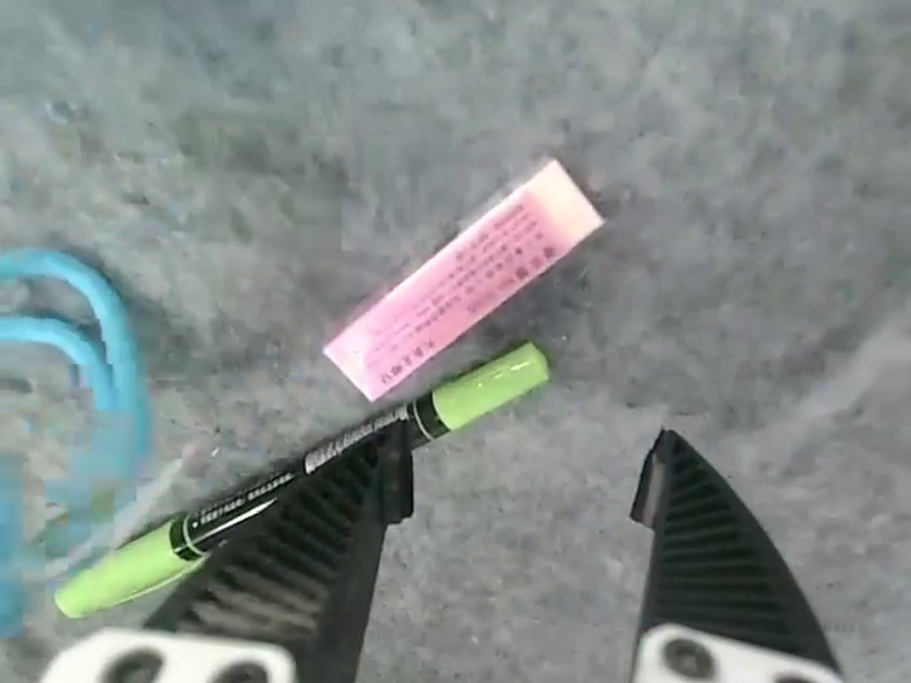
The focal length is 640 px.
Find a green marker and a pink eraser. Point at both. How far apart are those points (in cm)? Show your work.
Green marker: at (162, 555), depth ≈ 16.1 cm
Pink eraser: at (545, 216), depth ≈ 12.5 cm
Difference in the image plane ≈ 12.0 cm
Depth difference = 16.1 − 12.5 = 3.6 cm
Distance = √(difference in the image plane² + depth difference²) = √(12.0² + 3.6²) = 12.5 cm
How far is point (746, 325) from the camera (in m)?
0.143
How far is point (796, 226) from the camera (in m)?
0.135
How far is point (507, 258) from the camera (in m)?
0.128
